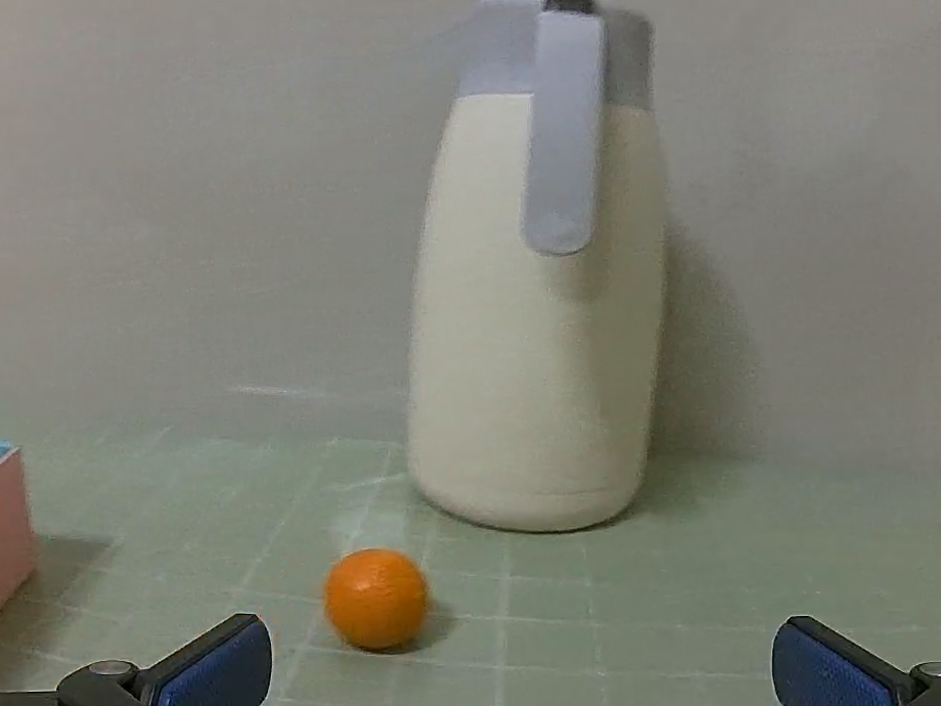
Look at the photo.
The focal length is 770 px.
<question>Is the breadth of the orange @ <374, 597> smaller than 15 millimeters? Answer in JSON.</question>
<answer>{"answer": false}</answer>
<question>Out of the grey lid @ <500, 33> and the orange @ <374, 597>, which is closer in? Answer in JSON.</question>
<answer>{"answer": "orange"}</answer>
